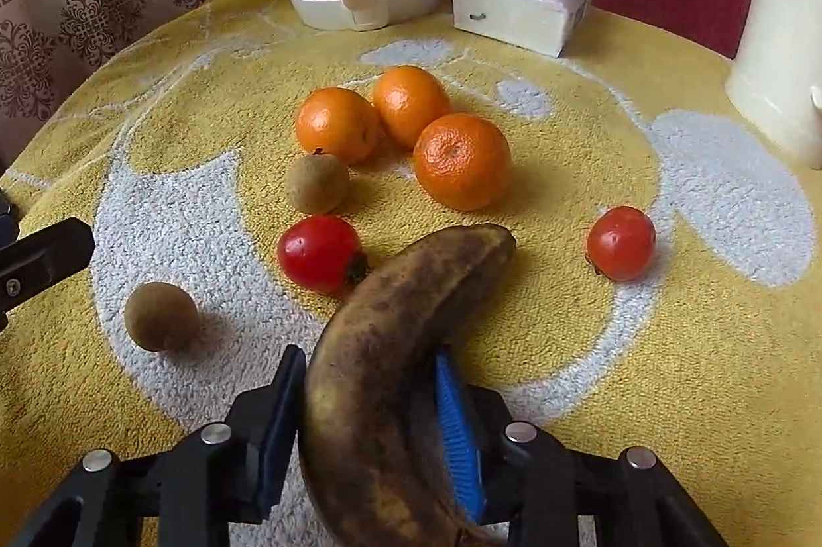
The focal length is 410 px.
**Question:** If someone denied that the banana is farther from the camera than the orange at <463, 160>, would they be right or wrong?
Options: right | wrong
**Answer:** right

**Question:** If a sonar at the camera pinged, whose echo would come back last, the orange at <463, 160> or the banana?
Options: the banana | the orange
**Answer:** the orange

